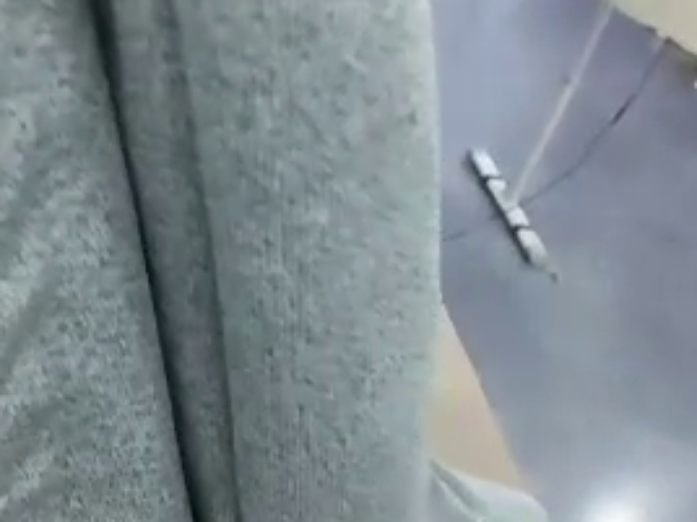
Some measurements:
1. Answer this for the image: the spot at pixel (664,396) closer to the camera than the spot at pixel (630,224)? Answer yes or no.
yes
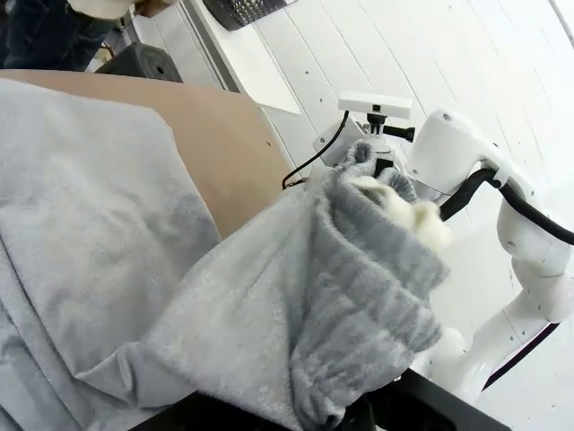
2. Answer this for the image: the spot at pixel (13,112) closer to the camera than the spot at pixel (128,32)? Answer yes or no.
yes
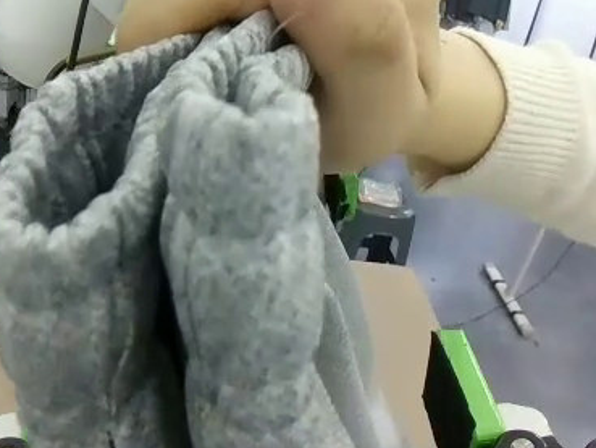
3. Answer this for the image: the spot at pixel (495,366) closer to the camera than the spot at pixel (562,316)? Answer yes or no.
yes
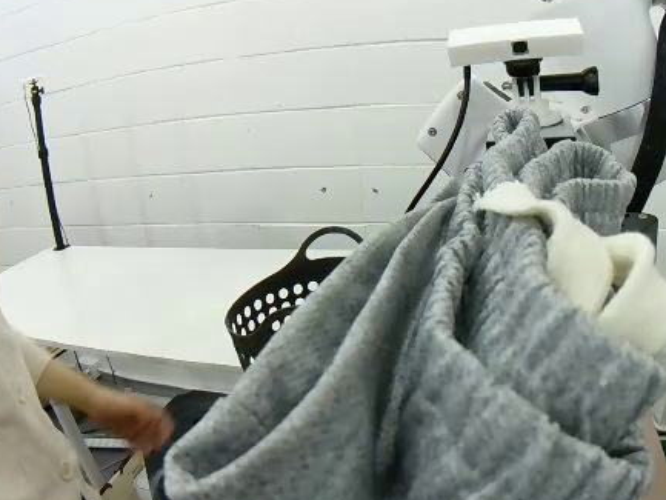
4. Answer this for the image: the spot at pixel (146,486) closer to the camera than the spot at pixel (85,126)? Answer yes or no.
yes
